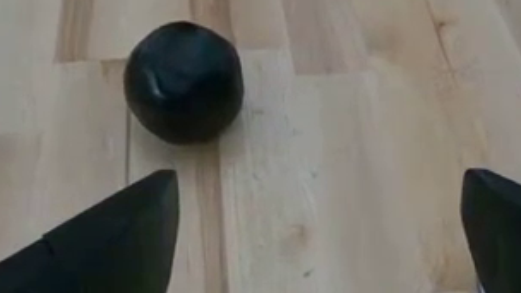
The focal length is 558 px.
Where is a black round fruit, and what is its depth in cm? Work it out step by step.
Position in the image: (184, 79)
Edges: (184, 21), (184, 144)
Size in pixels = 144 − 21 = 123 px
True size ≈ 5.7 cm
Depth = focal length × true size ÷ size in pixels = 558 × 5.7 ÷ 123 = 25.9 cm
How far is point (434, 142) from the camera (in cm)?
28.3
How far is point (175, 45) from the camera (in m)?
0.250
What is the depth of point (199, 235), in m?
0.249
